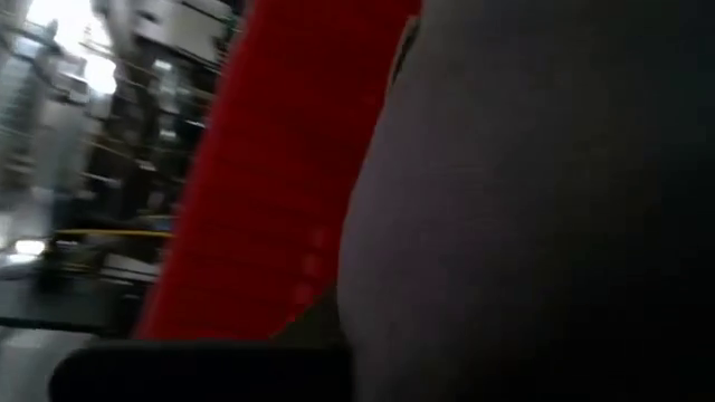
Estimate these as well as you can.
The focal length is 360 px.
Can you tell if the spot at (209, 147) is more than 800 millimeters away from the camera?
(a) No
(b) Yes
a
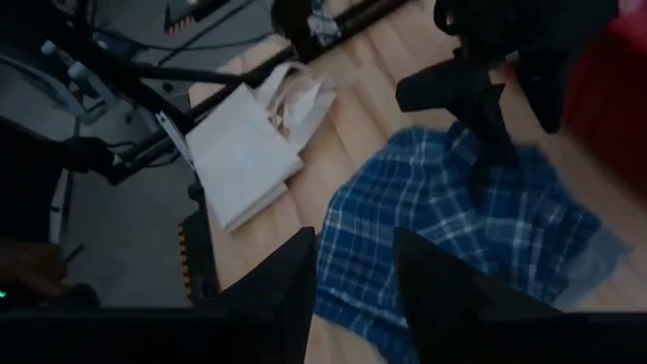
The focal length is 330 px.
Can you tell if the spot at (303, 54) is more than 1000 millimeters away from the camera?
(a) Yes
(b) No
b
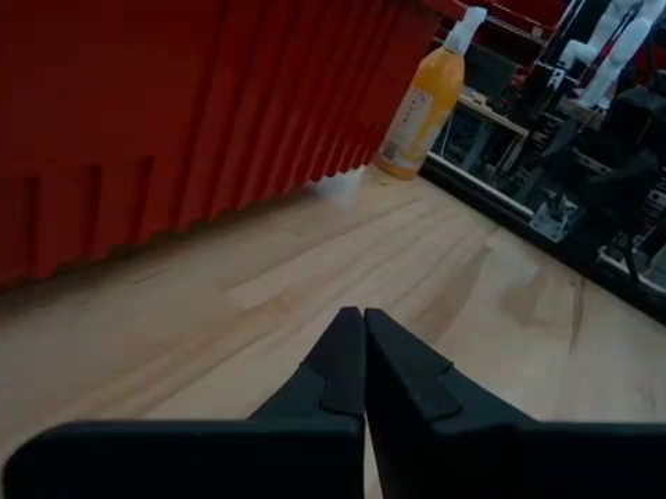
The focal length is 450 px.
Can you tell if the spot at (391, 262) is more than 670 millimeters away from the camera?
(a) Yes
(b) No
b
